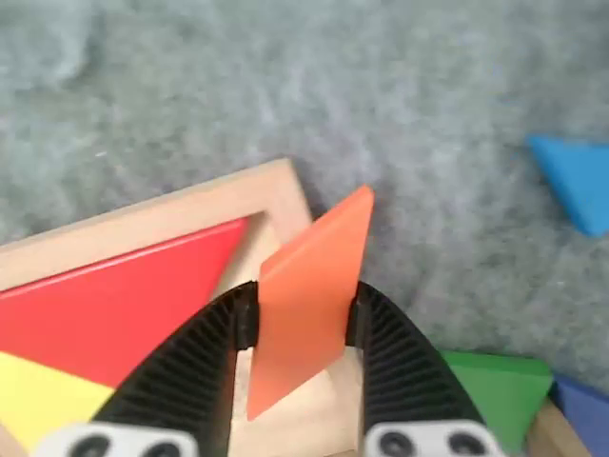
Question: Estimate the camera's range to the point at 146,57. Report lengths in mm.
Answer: The depth is 103 millimetres.

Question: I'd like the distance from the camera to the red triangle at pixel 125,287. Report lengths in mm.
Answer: It's about 119 millimetres away.

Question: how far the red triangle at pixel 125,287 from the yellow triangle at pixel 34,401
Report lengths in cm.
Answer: I'd say 5.8 centimetres.

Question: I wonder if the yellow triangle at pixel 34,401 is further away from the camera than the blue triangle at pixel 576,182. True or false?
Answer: true

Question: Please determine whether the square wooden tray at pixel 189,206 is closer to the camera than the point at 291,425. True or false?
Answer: true

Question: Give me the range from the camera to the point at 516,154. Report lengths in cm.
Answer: The point at 516,154 sits about 11.7 centimetres away.

